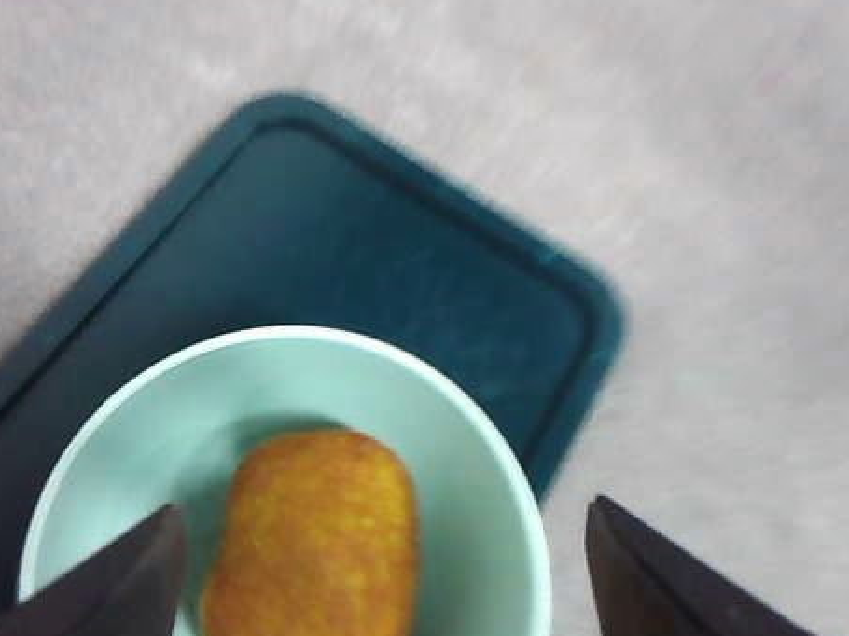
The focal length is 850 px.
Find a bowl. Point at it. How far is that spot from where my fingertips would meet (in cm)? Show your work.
Where the fingertips would meet: pixel (396, 525), depth ≈ 12.3 cm
Bowl: pixel (170, 437), depth ≈ 23.4 cm
Ahead = object depth - fingertip depth = 23.4 - 12.3 = 11.1 cm
Right of the fingertips ≈ -6.1 cm
Down from the fingertips ≈ 0.2 cm
Total distance = √(ahead² + right² + down²) = √(11.1² + (-6.1)² + 0.2²) = 12.7 cm
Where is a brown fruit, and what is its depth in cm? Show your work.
Position in the image: (310, 590)
Opposite edges: (223, 544), (414, 592)
Size in the image = √((414 - 223)² + (592 - 544)²) = 197 px
Actual size ≈ 5.1 cm
Distance = focal length · actual size / size in the image = 850 · 5.1 / 197 = 22.0 cm
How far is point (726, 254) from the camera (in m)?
0.327
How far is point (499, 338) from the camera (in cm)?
29.2
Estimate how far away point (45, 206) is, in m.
0.288
